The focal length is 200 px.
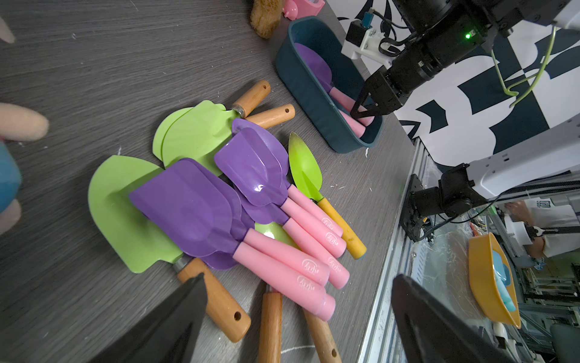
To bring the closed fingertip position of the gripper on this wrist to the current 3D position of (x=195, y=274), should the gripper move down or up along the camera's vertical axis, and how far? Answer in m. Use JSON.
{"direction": "down", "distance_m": 0.033}

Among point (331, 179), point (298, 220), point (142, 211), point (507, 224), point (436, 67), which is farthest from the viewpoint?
point (507, 224)

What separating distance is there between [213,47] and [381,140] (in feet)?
1.458

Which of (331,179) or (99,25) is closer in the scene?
(99,25)

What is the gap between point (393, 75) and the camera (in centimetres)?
31.8

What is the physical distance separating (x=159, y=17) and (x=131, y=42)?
2.32 inches

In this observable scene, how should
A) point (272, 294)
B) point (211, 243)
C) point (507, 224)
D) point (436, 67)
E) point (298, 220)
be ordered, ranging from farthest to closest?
point (507, 224) → point (436, 67) → point (298, 220) → point (272, 294) → point (211, 243)

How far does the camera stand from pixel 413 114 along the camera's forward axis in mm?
710

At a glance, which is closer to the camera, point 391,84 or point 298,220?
point 298,220

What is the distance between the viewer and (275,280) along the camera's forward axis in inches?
7.76

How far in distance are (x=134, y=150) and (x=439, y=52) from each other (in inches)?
15.03

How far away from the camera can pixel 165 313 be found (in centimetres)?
7.3

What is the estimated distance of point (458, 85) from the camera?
607 millimetres

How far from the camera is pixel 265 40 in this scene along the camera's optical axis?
1.230 ft

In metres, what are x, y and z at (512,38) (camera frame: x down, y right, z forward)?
(-0.318, 0.543, 0.504)

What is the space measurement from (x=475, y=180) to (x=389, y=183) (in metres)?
0.160

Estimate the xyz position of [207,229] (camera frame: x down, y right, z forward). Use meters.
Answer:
(0.051, -0.086, 0.200)

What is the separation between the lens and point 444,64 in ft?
0.919

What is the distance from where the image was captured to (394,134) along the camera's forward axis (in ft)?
2.030

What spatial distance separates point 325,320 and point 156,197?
205 mm

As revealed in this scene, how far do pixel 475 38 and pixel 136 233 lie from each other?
41.5cm

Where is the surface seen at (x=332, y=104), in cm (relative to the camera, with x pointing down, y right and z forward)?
(-10.6, 6.1, 32.8)

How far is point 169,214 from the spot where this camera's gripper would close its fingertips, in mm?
141

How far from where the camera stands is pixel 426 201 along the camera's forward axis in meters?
0.496

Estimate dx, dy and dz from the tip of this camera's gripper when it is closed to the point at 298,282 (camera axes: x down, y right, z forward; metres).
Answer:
(0.049, 0.003, 0.105)

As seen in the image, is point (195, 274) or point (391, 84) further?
point (391, 84)

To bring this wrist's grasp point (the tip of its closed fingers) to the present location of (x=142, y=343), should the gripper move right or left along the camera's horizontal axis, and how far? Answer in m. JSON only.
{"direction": "left", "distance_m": 0.047}
